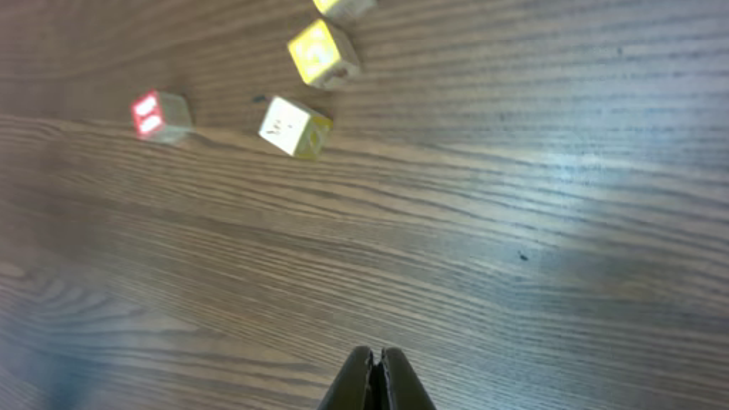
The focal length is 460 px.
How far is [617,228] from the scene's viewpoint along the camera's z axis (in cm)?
24.1

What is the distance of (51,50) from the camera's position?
467 millimetres

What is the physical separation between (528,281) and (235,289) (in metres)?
0.220

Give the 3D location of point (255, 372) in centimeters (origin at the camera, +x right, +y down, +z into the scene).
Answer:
(-8.3, 12.8, 35.6)

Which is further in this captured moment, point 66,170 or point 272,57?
point 66,170

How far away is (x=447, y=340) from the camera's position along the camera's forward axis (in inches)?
11.22

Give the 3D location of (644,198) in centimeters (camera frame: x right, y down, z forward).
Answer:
(14.5, -0.3, 23.4)

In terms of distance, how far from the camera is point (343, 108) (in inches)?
12.38

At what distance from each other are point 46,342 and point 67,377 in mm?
47

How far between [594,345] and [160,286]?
0.339m

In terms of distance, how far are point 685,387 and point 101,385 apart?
0.471 m

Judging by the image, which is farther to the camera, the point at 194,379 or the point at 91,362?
the point at 91,362

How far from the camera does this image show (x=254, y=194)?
1.154 ft

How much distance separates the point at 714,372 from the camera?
0.222m

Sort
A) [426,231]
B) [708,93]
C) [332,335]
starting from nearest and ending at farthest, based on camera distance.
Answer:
[708,93], [426,231], [332,335]

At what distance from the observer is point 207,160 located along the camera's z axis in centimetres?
37.3

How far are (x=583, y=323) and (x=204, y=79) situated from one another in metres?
0.324

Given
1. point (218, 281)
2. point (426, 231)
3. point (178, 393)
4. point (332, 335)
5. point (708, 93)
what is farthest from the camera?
point (178, 393)

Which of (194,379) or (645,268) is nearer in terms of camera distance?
(645,268)

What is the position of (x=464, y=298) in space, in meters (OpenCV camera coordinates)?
(0.061, 0.057, 0.279)

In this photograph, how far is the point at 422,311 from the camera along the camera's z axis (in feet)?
0.959

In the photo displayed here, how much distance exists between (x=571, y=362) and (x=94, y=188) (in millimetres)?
427

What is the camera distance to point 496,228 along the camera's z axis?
0.270 metres
